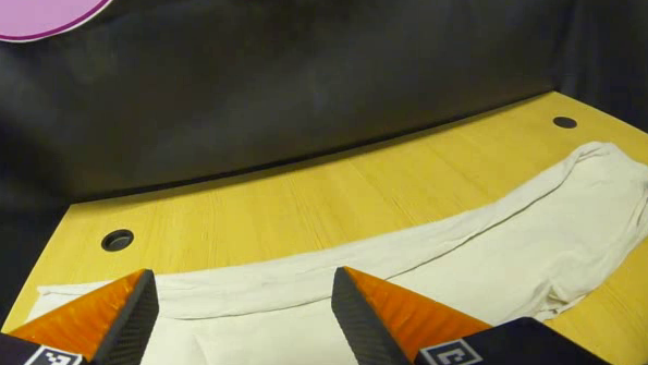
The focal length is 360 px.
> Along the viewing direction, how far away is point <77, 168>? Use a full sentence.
The depth of point <77, 168> is 43.2 centimeters.
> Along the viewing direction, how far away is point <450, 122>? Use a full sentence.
The depth of point <450, 122> is 64.5 centimeters.
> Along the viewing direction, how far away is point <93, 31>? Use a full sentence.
The depth of point <93, 31> is 31.2 centimeters.
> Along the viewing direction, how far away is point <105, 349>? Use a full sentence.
The depth of point <105, 349> is 7.8 centimeters.
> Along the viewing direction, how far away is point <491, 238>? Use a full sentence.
The depth of point <491, 238> is 39.5 centimeters.
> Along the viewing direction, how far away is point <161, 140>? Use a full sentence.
The depth of point <161, 140> is 45.4 centimeters.
